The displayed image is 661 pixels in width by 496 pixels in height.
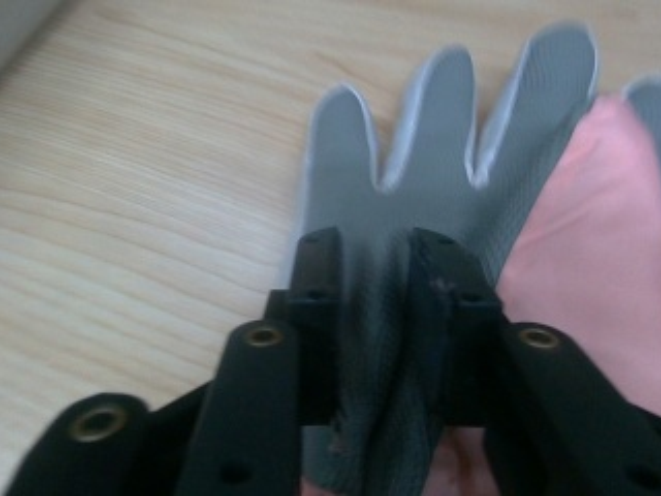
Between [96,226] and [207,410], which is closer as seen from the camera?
[207,410]

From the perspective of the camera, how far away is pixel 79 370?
5.44 inches

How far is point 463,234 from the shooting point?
0.387 feet

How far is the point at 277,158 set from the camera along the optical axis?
170 millimetres

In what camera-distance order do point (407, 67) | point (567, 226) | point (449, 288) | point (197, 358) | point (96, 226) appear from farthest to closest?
point (407, 67), point (96, 226), point (197, 358), point (567, 226), point (449, 288)

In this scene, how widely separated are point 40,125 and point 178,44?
69 millimetres

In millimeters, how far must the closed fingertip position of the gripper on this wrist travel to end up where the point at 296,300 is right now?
39

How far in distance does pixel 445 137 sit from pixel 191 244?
0.300 feet

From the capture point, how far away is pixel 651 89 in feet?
0.417

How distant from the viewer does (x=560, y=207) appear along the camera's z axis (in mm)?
107

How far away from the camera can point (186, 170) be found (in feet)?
0.561

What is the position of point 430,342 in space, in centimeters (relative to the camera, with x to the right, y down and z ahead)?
(1.8, 1.7, 8.2)

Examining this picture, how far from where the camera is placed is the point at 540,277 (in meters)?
0.107

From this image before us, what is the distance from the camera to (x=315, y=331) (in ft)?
0.250

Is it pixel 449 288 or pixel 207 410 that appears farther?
pixel 449 288

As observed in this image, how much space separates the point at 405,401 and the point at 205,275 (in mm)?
86

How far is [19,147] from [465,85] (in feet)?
0.576

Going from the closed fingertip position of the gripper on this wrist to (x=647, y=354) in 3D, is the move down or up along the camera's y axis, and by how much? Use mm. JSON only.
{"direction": "down", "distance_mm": 17}

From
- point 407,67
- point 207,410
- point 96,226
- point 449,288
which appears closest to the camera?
point 207,410

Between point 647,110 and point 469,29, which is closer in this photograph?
point 647,110

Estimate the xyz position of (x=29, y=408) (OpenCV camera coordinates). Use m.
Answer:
(-0.091, 0.048, 0.134)

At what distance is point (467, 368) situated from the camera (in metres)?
0.076

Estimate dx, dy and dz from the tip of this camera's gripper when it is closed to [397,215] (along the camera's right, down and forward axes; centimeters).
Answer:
(0.9, -1.5, 0.6)

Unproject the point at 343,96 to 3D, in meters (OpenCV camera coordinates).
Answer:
(0.004, -0.049, 0.145)

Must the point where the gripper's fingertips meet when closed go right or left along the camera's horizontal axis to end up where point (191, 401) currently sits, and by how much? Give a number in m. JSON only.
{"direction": "left", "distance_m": 0.029}

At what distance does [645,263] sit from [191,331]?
12.4 cm

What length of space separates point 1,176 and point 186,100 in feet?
0.259
